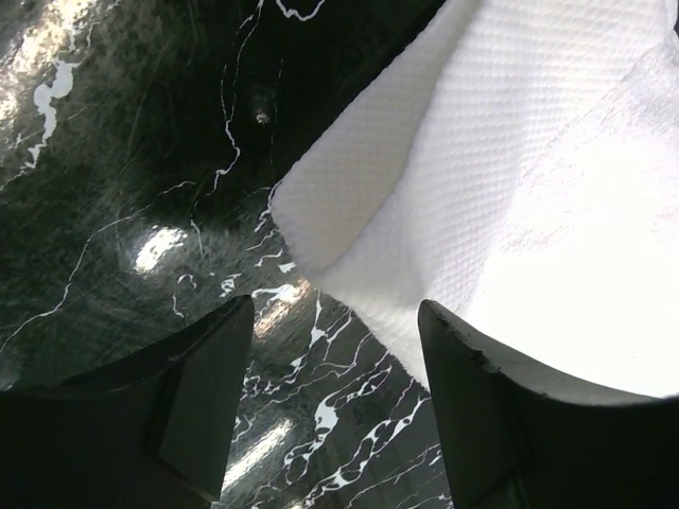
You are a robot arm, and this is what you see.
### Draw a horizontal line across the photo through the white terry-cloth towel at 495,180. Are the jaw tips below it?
Yes

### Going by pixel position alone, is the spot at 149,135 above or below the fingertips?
Above

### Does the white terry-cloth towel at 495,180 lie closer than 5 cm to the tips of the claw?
No

